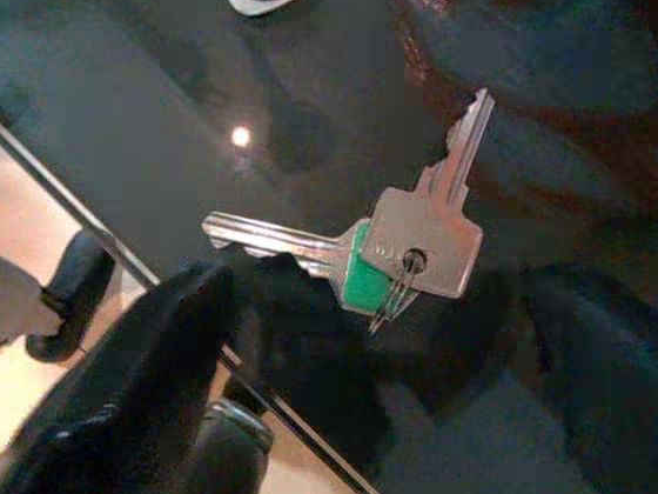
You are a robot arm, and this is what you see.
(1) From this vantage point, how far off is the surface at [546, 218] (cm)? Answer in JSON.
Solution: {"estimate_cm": 11.3}
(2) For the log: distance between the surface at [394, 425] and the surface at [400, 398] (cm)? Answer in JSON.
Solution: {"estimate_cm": 0.6}
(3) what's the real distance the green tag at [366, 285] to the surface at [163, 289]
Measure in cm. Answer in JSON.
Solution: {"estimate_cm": 3.9}
